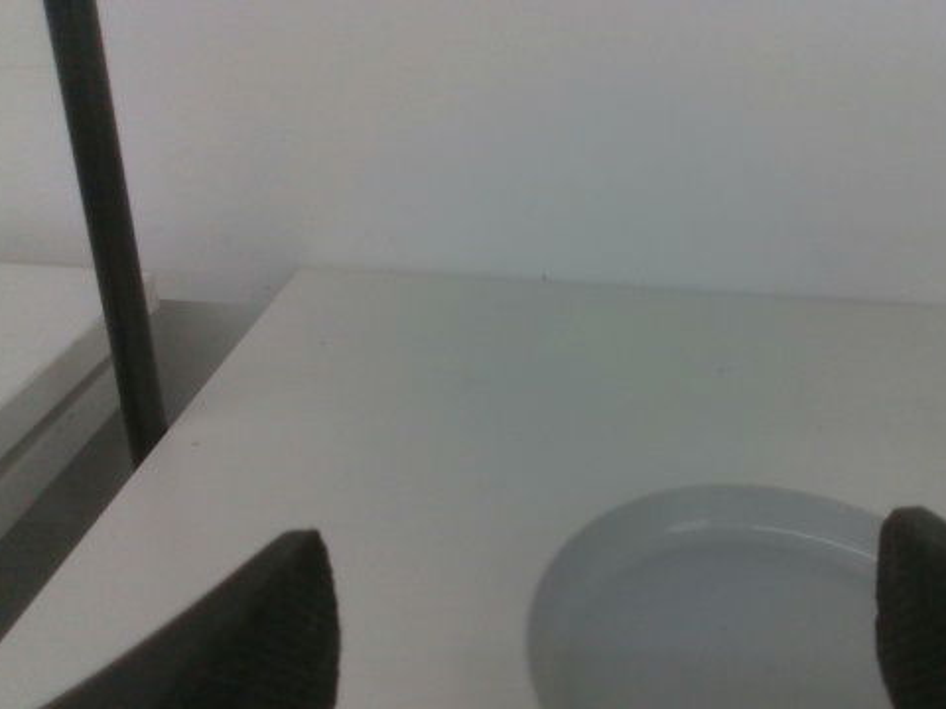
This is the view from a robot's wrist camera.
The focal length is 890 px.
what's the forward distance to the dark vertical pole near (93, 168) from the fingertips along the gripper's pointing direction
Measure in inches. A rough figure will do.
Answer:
Roughly 11 inches ahead of the tips.
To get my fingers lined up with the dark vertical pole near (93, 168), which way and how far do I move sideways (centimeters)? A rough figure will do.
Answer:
Roughly 21 centimeters to the left for the dark vertical pole near (93, 168).
